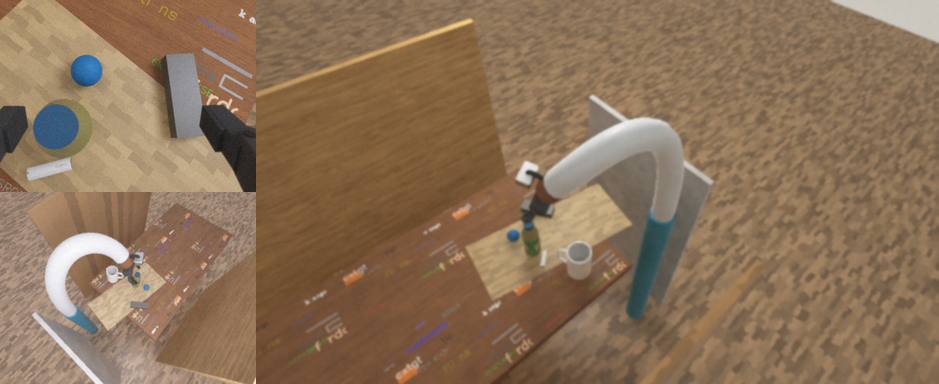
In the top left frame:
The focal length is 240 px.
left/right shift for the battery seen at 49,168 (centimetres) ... left: 7.3
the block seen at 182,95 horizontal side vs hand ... right
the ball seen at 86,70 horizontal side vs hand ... left
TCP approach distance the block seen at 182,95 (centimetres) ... 16.1
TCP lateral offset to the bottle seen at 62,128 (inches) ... left: 1.4
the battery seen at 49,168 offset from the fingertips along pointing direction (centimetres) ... 11.0
